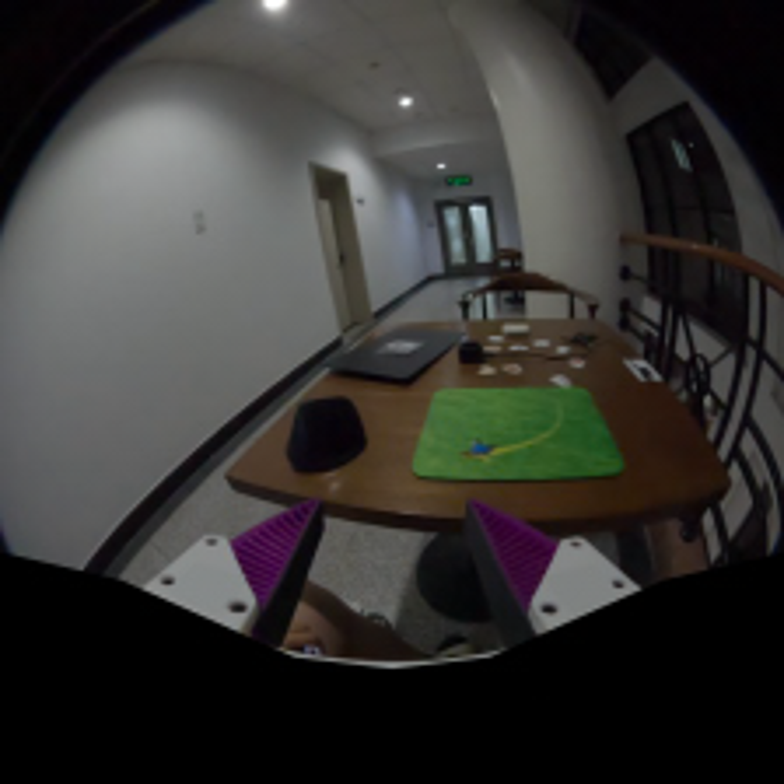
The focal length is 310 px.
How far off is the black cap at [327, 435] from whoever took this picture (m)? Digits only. 0.374
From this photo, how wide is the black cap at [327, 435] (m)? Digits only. 0.090
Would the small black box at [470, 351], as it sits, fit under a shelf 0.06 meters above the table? Yes
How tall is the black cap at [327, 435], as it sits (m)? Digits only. 0.068
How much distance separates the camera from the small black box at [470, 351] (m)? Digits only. 0.584
